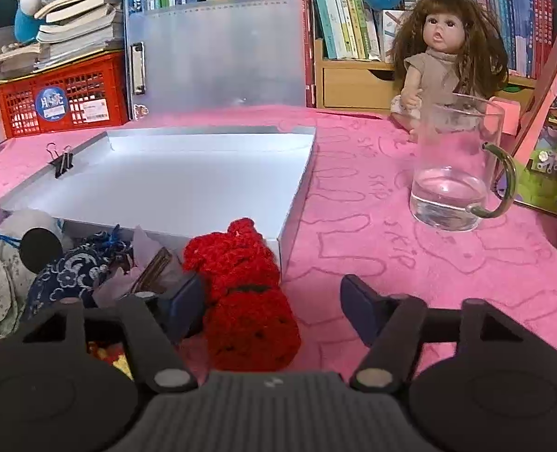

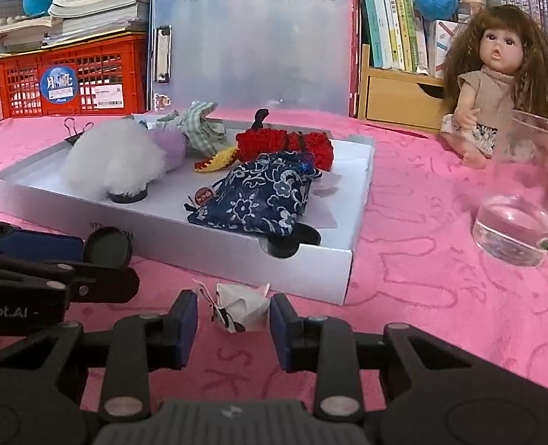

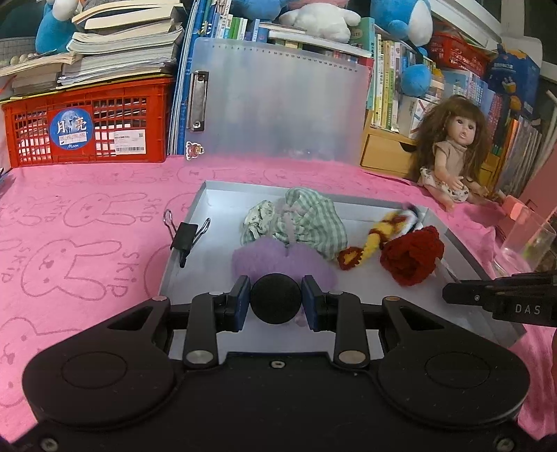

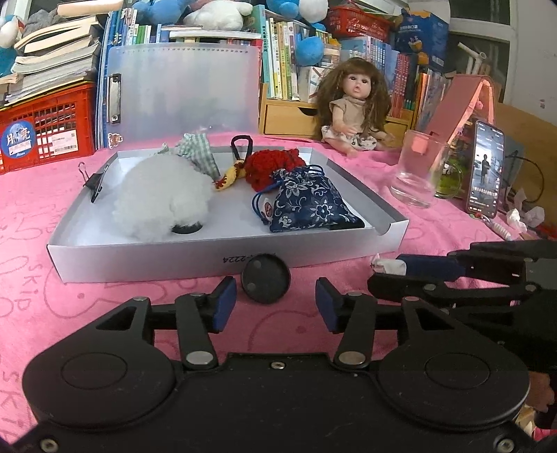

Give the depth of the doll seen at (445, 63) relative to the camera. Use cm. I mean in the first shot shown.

Looking through the camera, the doll seen at (445, 63) is about 43.2 cm away.

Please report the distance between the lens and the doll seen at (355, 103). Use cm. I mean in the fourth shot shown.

The estimated depth of the doll seen at (355, 103) from the camera is 53.7 cm.

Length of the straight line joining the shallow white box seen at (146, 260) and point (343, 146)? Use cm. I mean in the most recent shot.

The distance separating the shallow white box seen at (146, 260) and point (343, 146) is roughly 46.2 cm.

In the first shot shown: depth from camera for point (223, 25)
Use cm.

From where the picture was taken, point (223, 25) is about 52.3 cm away.

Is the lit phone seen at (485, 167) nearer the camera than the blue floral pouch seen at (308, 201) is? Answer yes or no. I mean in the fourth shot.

no

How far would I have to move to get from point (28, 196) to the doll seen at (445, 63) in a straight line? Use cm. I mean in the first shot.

The 3D distance between point (28, 196) and the doll seen at (445, 63) comes to 58.4 cm.

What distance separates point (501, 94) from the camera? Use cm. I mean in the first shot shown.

The camera is separated from point (501, 94) by 47.2 cm.

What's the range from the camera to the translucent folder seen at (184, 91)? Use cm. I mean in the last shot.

Measured from the camera, the translucent folder seen at (184, 91) is 45.5 cm away.

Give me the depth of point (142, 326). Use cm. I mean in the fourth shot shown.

Judging by eye, point (142, 326) is 7.0 cm from the camera.

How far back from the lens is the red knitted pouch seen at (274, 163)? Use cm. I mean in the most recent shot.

The distance from the camera to the red knitted pouch seen at (274, 163) comes out to 29.3 cm.

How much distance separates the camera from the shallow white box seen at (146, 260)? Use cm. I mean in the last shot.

The shallow white box seen at (146, 260) has a depth from the camera of 15.6 cm.

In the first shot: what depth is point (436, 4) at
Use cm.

Point (436, 4) appears at a camera distance of 39.9 cm.

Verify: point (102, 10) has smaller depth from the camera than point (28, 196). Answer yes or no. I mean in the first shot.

no

